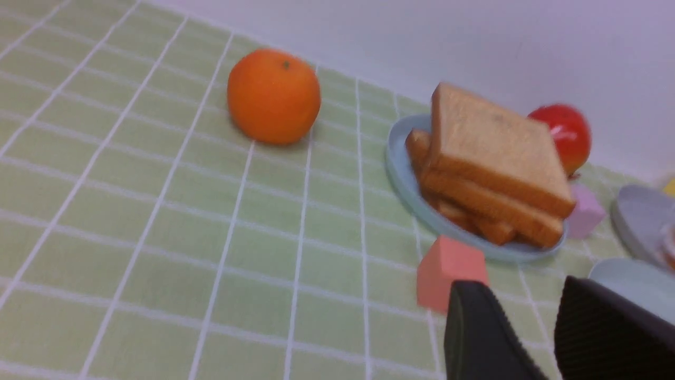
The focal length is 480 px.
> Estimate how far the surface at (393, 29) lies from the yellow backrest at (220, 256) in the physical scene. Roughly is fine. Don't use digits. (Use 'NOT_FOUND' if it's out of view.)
NOT_FOUND
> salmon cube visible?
yes
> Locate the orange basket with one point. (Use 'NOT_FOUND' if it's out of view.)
NOT_FOUND
